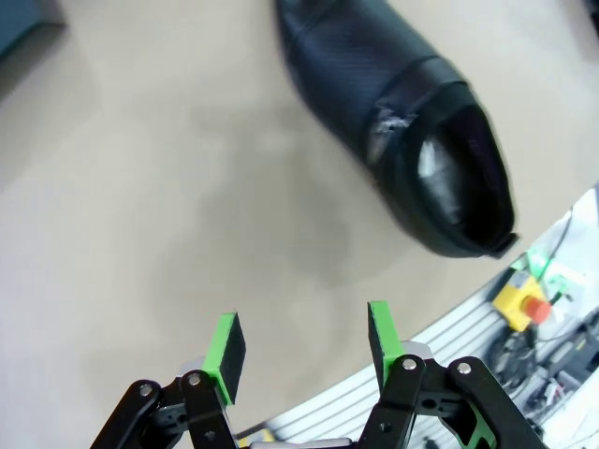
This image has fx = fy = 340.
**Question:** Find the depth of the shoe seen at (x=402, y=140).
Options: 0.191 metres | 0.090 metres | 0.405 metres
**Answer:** 0.191 metres

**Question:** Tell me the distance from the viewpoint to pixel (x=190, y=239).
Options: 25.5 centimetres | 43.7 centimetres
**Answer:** 25.5 centimetres

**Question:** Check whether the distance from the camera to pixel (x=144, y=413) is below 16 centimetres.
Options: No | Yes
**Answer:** Yes

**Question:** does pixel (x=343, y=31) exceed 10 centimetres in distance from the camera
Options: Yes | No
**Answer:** Yes

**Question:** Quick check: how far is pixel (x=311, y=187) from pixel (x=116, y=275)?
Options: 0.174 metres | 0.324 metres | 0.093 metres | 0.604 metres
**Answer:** 0.174 metres

